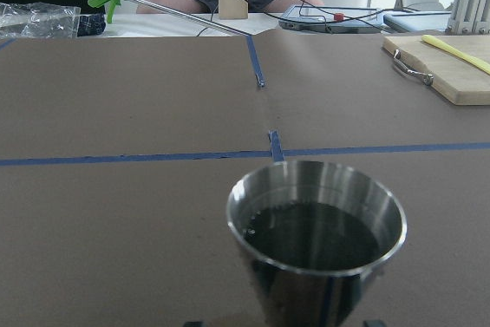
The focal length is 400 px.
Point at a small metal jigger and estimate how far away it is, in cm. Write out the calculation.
Position in the image: (311, 290)
Edge pixels: (247, 268), (401, 207)
Span in the image = √((401 − 247)² + (268 − 207)²) = 166 px
True span ≈ 4.6 cm
Distance from the camera = focal length × true span ÷ span in the image = 400 × 4.6 ÷ 166 = 11.1 cm
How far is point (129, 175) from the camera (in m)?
0.330
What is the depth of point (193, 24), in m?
1.218
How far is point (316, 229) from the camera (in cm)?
13.2
